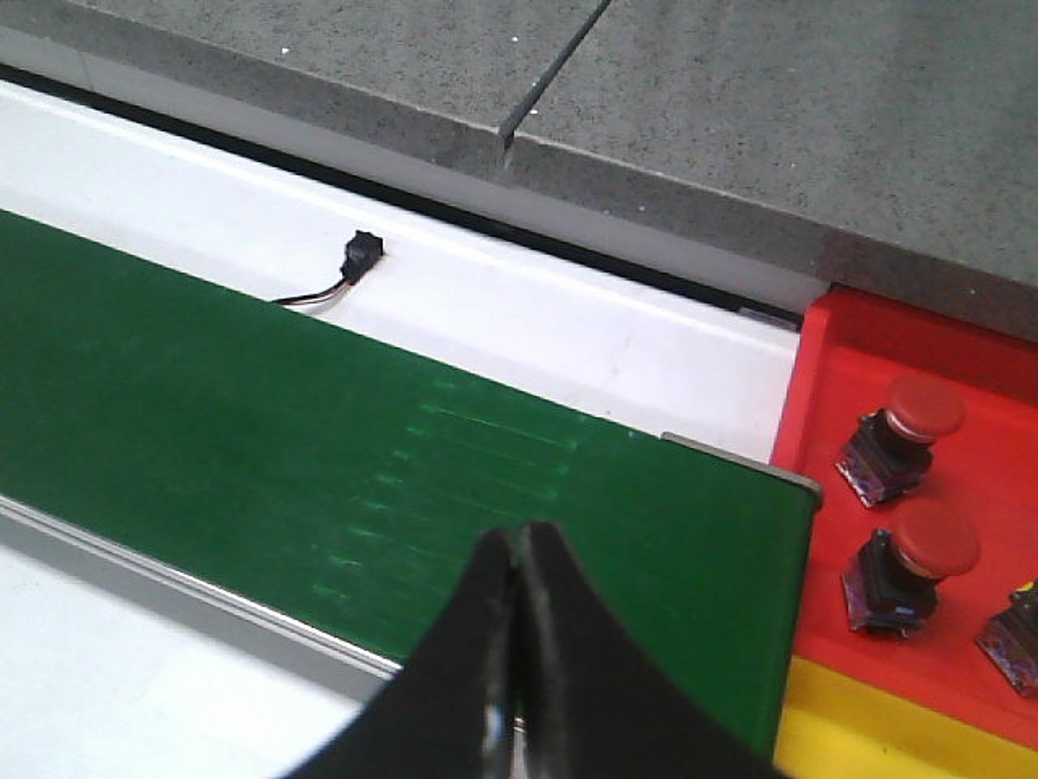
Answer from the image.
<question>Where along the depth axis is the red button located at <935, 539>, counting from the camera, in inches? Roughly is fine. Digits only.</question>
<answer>14</answer>
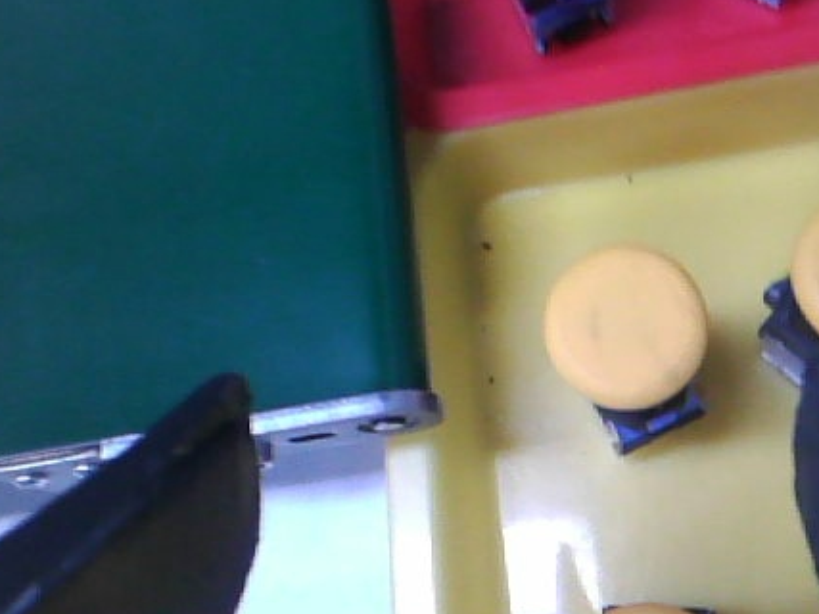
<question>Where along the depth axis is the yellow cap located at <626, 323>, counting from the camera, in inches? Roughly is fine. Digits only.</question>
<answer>8</answer>
